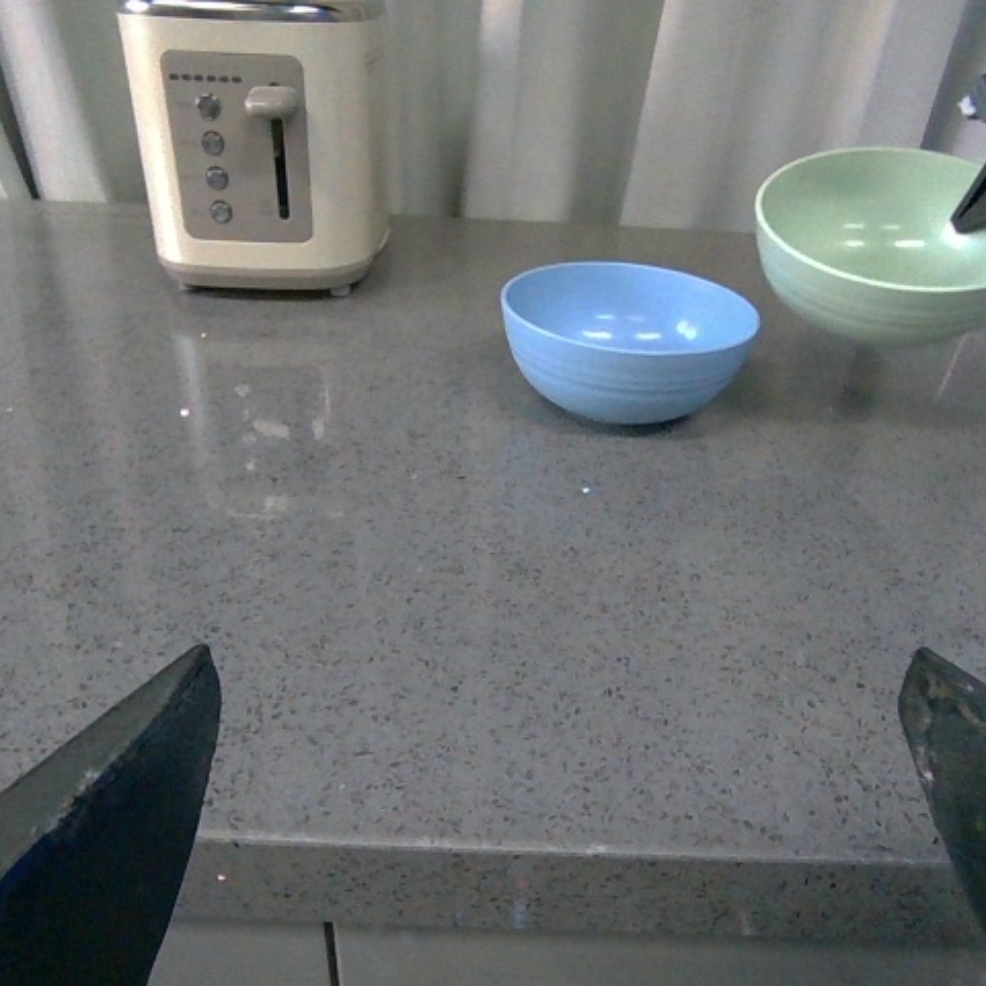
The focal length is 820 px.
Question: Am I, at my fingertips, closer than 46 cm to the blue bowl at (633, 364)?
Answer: Yes

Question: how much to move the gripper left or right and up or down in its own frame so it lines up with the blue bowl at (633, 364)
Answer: Right by 6.4 cm, down by 6.3 cm

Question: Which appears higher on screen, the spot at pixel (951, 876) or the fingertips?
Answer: The fingertips

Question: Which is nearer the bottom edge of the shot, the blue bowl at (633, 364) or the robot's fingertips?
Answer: The robot's fingertips

